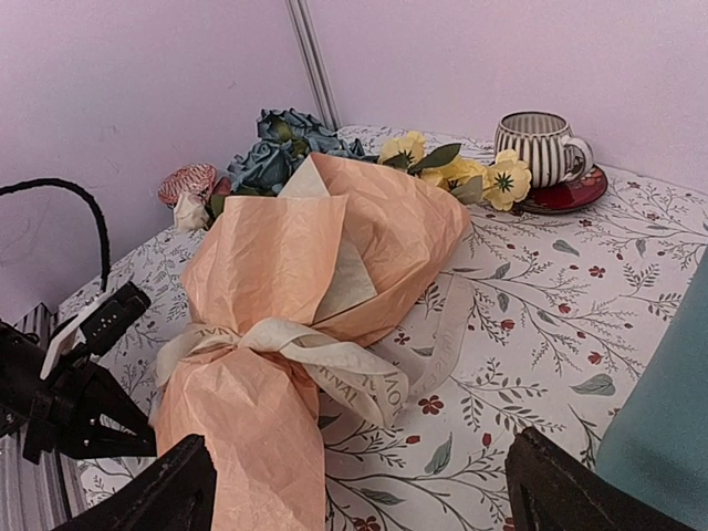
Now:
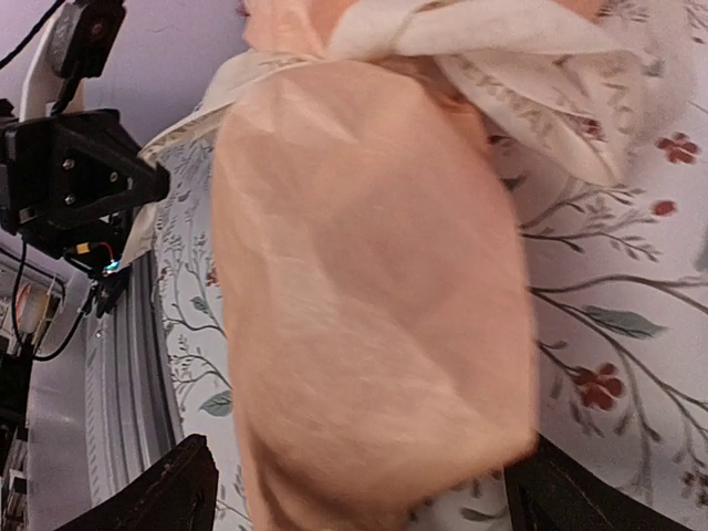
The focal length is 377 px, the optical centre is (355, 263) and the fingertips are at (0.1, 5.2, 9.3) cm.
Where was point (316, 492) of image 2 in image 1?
out of view
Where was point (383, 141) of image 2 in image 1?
[268, 409]
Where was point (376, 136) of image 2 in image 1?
[265, 405]
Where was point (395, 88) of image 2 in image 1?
[276, 379]
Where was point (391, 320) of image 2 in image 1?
[269, 489]
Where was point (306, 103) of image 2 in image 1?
[232, 380]
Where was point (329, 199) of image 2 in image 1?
[243, 436]
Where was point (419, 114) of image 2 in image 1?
[286, 397]
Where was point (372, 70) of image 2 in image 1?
[266, 365]
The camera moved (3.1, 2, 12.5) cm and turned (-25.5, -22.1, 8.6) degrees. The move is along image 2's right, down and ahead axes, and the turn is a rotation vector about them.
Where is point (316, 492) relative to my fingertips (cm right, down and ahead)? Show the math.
Match in image 1: out of view, so can't triangulate
Estimated depth: about 8.2 cm
Right of the camera: about -1.0 cm
Down from the camera: about 5.8 cm
Offset = (right, down, depth) - fingertips = (-1.0, 5.8, 8.2) - (0.1, 5.2, 9.3) = (-1.1, 0.6, -1.1) cm
Would the fingertips close on that exact spot? yes
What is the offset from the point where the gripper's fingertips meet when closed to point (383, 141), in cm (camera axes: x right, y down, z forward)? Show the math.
Match in image 1: (268, 409)
Lens distortion: too large to triangulate
Estimated depth: about 9.3 cm
Right of the camera = (x - centre x) * depth / focal length = (383 - 355) * 9.3 / 377 = 0.7 cm
Down from the camera = (y - centre y) * depth / focal length = (141 - 263) * 9.3 / 377 = -3.0 cm
Offset = (right, down, depth) - fingertips = (0.7, -3.0, 9.3) - (0.1, 5.2, 9.3) = (0.6, -8.2, 0.0) cm
Would the fingertips close on that exact spot? no
